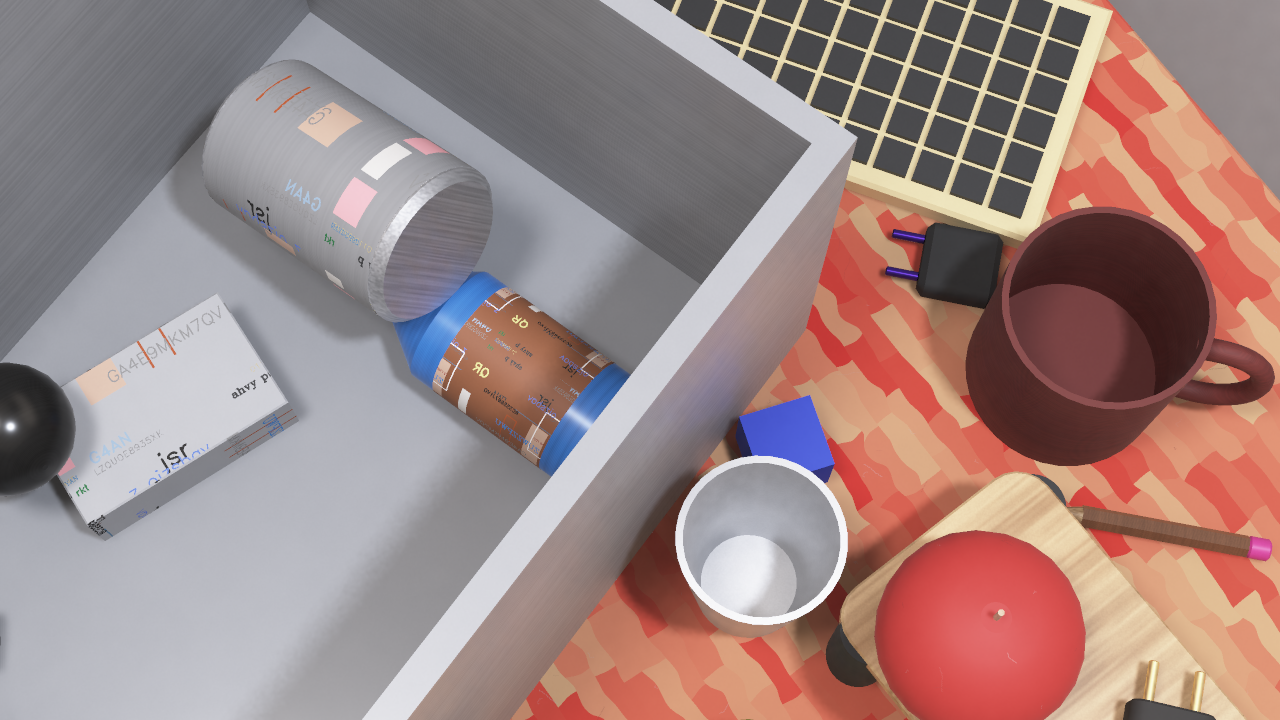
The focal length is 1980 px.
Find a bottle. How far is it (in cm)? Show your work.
Location: (511, 369)
Edges: (464, 413), (539, 310)
Apparent size = sqrt((539 - 464)**2 + (413 - 310)**2) = 127 px
True size ~ 5.6 cm
Distance from the camera = focal length * true size / apparent size = 1980 * 5.6 / 127 = 87.3 cm
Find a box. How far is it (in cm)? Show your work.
Location: (167, 416)
Edges: (59, 478), (257, 355)
Apparent size = sqrt((257 - 59)**2 + (478 - 355)**2) = 233 px
True size ~ 10.0 cm
Distance from the camera = focal length * true size / apparent size = 1980 * 10.0 / 233 = 85.0 cm
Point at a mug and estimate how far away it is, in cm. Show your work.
Location: (1099, 338)
Edges: (967, 382), (1211, 286)
Apparent size = sqrt((1211 - 967)**2 + (382 - 286)**2) = 262 px
True size ~ 12.1 cm
Distance from the camera = focal length * true size / apparent size = 1980 * 12.1 / 262 = 91.4 cm
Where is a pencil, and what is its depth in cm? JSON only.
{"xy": [1173, 532], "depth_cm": 88.7}
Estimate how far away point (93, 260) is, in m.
0.929
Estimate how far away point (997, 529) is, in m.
0.832
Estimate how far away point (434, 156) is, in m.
0.822
